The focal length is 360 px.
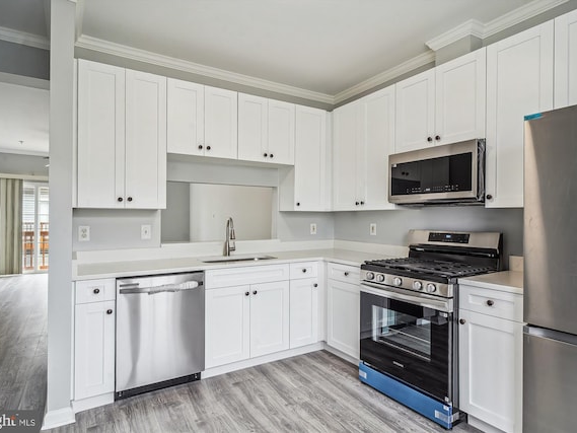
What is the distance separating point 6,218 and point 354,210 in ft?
24.9

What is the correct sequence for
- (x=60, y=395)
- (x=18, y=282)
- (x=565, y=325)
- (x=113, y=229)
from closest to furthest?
(x=565, y=325)
(x=60, y=395)
(x=113, y=229)
(x=18, y=282)

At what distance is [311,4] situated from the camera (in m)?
2.39

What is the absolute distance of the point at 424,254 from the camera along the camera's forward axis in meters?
2.89

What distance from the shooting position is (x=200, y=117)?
2998 mm

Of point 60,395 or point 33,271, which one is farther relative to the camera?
point 33,271

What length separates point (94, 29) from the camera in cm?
272

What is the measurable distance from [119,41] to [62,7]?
0.74 meters

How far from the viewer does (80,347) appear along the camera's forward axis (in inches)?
88.9

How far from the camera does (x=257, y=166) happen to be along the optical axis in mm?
3636

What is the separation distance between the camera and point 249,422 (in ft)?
7.21

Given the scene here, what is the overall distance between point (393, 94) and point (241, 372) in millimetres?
2563

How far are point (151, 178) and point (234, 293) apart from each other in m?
1.09

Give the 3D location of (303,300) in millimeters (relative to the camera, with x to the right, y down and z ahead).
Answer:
(135, 738, 3170)

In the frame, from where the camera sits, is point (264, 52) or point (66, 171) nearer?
point (66, 171)

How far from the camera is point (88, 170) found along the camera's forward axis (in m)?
2.58

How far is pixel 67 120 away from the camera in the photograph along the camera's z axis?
2.19 meters

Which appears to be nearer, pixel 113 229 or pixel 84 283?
pixel 84 283

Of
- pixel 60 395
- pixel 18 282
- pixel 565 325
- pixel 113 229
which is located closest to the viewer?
pixel 565 325

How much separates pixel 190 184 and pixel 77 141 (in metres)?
1.00

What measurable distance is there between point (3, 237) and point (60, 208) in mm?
6927

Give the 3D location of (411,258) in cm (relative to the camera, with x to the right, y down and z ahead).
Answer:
(101, 34, 295)

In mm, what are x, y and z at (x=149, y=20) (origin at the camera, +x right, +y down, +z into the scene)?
(-989, -1395, 2594)
